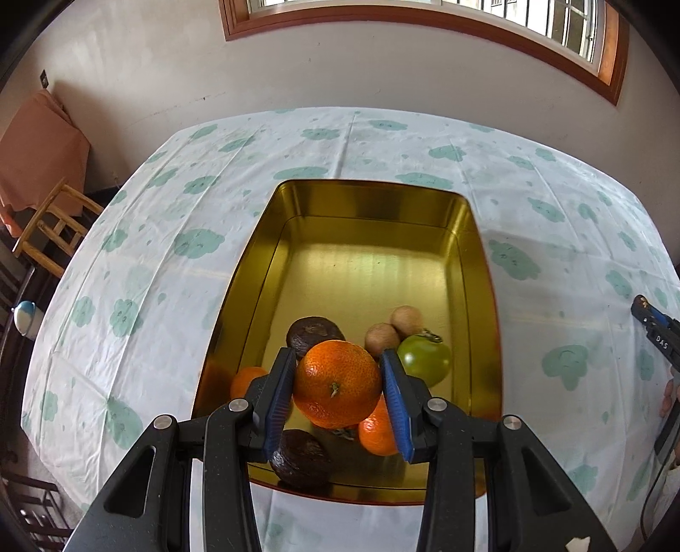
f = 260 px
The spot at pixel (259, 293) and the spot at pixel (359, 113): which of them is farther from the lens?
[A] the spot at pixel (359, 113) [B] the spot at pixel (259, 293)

[A] the spot at pixel (359, 113)

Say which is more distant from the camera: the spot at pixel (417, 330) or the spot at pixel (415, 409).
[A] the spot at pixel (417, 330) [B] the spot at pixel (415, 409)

[A] the spot at pixel (417, 330)

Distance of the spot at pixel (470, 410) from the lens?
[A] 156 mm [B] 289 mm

[A] 156 mm

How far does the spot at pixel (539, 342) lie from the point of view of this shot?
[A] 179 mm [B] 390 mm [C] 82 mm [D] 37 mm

[A] 179 mm

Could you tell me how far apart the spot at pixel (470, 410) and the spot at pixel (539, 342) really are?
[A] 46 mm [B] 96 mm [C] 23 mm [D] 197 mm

[B] 96 mm

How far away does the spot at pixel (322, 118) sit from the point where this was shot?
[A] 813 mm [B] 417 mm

[B] 417 mm

